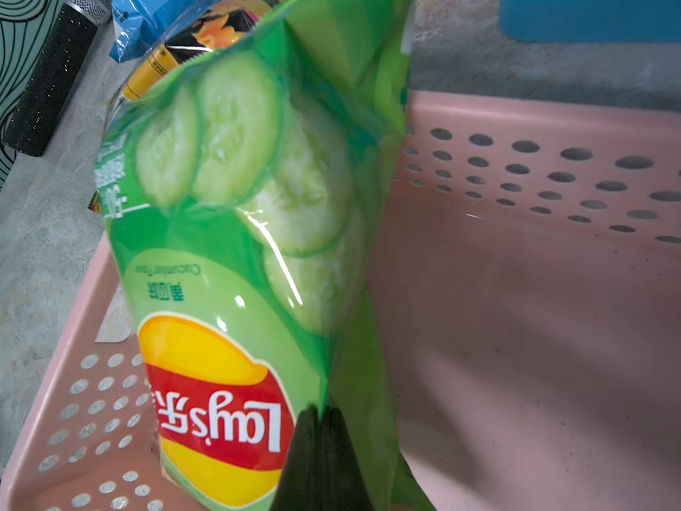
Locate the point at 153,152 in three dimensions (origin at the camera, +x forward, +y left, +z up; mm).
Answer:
(94, 62, 32)

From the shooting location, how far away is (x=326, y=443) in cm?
7.3

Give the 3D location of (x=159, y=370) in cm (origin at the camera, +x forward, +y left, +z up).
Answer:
(10.7, 6.8, -4.0)

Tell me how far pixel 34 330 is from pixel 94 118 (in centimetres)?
24.4

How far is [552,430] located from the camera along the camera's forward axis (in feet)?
0.47

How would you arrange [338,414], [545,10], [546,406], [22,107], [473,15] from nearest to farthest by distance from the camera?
[338,414] → [546,406] → [545,10] → [473,15] → [22,107]

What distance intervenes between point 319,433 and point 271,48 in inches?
3.73

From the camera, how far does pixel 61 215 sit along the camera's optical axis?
13.15 inches

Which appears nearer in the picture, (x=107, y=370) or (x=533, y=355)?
(x=533, y=355)

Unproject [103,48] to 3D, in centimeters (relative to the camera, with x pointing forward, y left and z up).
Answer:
(37.0, 31.6, 25.6)

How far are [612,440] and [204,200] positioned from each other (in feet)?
0.60

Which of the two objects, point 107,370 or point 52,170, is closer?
point 107,370

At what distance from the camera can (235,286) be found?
0.09m

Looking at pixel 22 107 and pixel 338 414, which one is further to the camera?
pixel 22 107

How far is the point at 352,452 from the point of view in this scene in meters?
0.07

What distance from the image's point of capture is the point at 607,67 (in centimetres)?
16.2

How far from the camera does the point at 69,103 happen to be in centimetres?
37.8

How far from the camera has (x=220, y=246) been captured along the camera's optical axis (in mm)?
87

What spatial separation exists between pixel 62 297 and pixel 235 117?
0.36m

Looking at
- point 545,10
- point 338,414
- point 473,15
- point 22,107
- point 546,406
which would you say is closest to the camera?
point 338,414

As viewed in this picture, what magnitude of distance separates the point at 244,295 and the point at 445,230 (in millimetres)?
122

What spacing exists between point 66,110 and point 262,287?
0.50m

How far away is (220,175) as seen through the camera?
0.273ft
